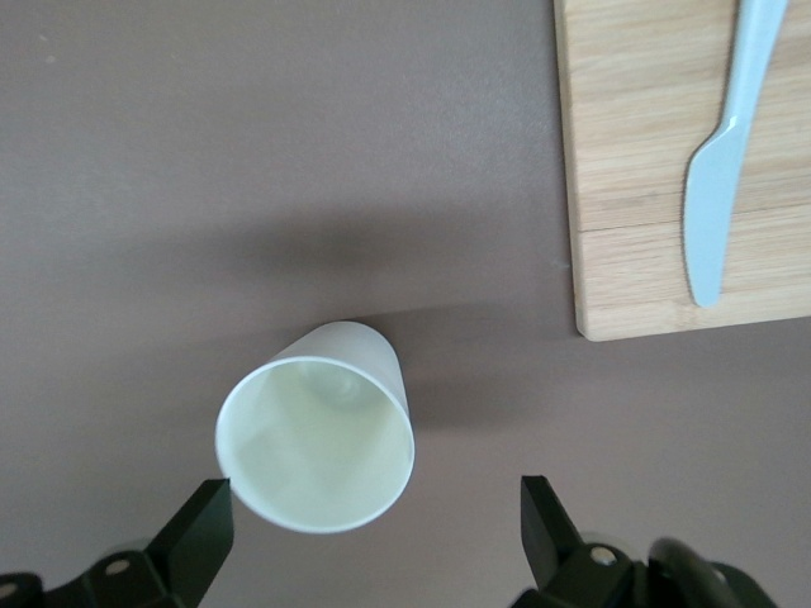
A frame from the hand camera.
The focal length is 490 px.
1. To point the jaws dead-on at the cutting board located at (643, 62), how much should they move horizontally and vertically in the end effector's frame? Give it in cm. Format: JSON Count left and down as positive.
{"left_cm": -11, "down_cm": -16}
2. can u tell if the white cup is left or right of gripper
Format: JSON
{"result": "left"}
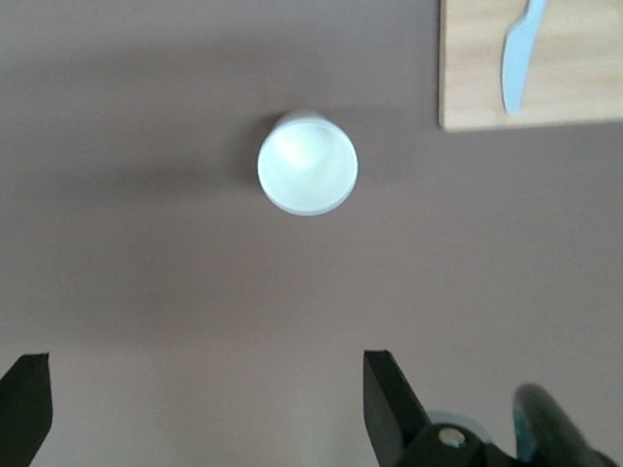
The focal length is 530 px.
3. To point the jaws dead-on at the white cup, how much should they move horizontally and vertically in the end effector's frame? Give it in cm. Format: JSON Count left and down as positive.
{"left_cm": -7, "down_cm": -3}
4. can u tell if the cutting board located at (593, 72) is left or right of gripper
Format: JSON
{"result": "right"}
